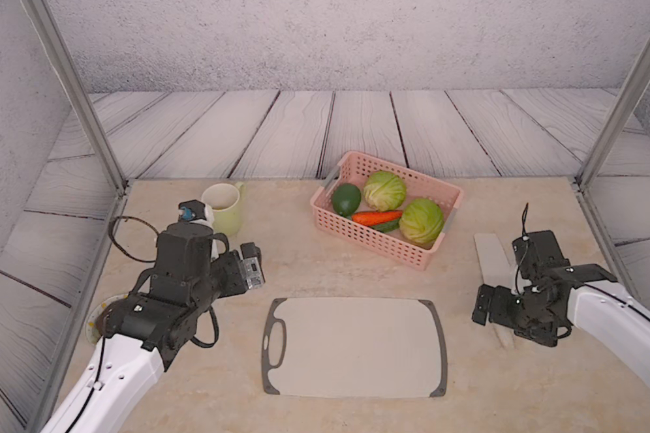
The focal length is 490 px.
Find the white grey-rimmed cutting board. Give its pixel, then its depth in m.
(390, 347), 0.947 m
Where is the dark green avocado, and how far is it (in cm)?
(345, 200), 114.9 cm
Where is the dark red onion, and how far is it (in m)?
(102, 320), 0.919 m
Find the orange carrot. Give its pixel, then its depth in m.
(365, 219), 1.128 m
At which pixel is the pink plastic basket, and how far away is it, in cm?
(352, 168), 121.6 cm
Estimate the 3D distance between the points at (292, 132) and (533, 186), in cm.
61.4
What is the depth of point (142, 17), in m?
0.954
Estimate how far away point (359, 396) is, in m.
0.876
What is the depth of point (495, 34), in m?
0.984
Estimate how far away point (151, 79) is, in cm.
105.8
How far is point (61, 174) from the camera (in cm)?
103.0
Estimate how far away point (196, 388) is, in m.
0.901
